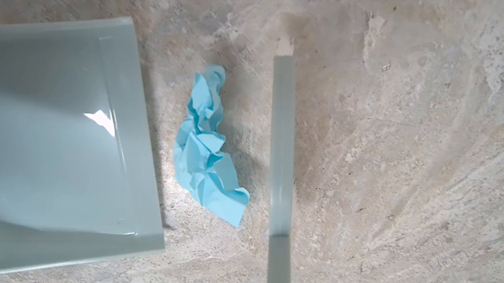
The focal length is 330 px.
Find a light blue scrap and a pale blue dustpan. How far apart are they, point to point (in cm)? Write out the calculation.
Light blue scrap: at (206, 174), depth ≈ 18.3 cm
Pale blue dustpan: at (1, 115), depth ≈ 18.0 cm
Difference across the image ≈ 11.4 cm
Depth difference = 18.3 - 18.0 = 0.3 cm
Total distance = √(difference across the image² + depth difference²) = √(11.4² + 0.3²) = 11.4 cm
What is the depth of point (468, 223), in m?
0.235
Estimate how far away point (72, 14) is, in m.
0.164
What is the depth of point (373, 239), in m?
0.237
